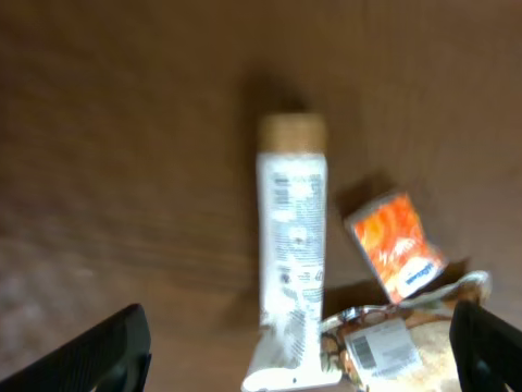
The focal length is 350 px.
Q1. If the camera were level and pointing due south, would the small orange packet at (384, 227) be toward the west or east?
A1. west

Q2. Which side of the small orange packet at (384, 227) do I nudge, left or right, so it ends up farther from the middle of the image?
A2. left

